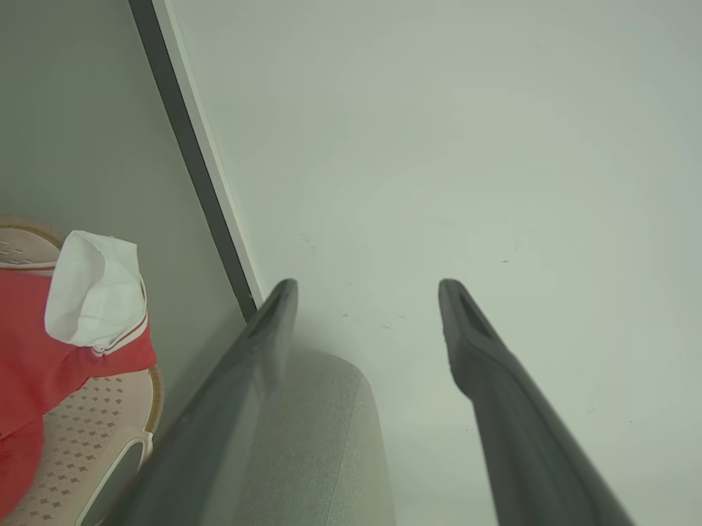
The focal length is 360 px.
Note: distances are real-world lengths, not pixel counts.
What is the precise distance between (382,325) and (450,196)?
0.313 metres

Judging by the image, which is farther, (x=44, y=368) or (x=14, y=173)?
(x=14, y=173)

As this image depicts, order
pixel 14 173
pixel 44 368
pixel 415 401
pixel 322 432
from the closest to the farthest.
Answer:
pixel 44 368
pixel 14 173
pixel 322 432
pixel 415 401

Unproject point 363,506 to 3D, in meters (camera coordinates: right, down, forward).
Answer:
(0.022, 0.423, 0.582)

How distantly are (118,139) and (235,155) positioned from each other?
6.95 inches

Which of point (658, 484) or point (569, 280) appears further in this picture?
point (658, 484)

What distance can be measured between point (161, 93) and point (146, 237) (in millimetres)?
242

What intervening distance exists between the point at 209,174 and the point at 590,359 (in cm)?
85.7

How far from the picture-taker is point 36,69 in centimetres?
44.1

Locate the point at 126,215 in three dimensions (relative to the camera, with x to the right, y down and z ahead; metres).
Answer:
(-0.360, -0.077, 0.574)

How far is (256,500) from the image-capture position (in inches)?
19.52

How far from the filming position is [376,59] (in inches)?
20.59

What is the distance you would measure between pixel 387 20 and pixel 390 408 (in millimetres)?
814

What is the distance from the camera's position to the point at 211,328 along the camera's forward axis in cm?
76.5

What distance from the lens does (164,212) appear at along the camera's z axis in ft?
2.152

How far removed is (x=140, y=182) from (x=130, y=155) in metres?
0.044

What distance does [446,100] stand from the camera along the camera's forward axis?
534 mm

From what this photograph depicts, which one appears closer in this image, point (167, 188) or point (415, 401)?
point (167, 188)

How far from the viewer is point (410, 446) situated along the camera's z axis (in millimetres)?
950

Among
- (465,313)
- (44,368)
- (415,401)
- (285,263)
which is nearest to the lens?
(465,313)

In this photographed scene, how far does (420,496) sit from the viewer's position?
1.071 meters

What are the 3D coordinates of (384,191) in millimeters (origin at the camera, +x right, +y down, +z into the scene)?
(59, -125, 618)

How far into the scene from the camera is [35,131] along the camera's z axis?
0.441 m
